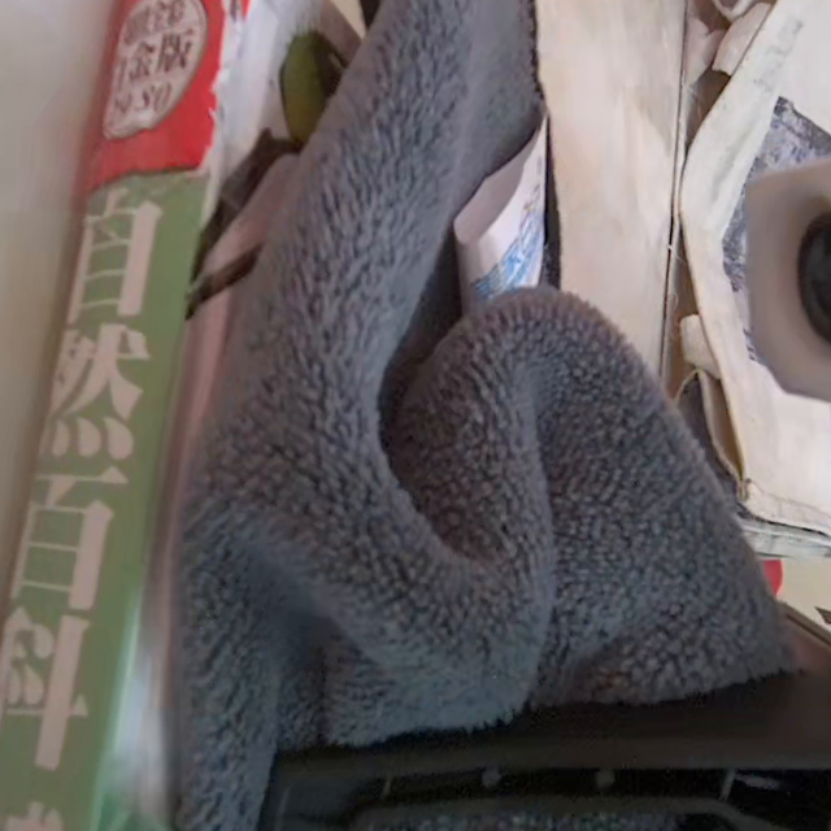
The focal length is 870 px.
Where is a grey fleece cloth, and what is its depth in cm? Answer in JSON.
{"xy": [465, 547], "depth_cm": 11.2}
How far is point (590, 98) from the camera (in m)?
0.371
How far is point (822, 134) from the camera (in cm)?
57.3
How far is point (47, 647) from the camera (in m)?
0.116
